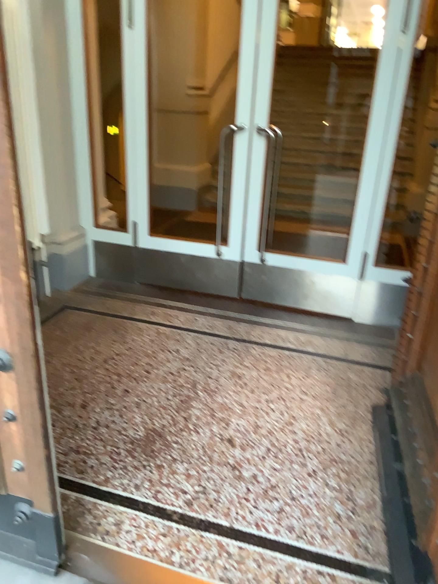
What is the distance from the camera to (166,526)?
1.78m

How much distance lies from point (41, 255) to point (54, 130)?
89 centimetres

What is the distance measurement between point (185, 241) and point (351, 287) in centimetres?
125

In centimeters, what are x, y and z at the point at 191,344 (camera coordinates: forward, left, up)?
(303, 17, -37)

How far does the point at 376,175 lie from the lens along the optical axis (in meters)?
3.05

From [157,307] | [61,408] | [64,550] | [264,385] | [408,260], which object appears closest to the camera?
[64,550]

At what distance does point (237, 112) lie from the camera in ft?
10.6

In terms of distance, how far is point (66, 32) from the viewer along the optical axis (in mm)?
3285

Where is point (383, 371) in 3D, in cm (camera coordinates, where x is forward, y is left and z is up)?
(282, -96, -50)

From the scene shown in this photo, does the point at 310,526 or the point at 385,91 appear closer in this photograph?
the point at 310,526

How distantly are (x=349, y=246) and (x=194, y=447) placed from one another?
5.82 feet

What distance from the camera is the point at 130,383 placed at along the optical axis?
8.59 feet

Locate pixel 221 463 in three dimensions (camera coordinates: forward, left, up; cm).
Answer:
(210, -1, -77)

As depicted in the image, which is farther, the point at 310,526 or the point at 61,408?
the point at 61,408

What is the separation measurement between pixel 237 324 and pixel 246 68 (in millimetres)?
1666

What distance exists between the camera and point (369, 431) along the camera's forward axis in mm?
2301

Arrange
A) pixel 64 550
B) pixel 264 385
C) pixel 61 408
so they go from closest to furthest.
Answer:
pixel 64 550, pixel 61 408, pixel 264 385

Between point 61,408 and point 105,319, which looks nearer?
point 61,408

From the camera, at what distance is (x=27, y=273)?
1.24 metres

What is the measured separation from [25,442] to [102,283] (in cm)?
251

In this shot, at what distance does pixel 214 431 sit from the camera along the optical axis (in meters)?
2.30

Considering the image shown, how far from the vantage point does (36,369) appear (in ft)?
4.31

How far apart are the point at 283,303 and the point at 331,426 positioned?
1.36 meters
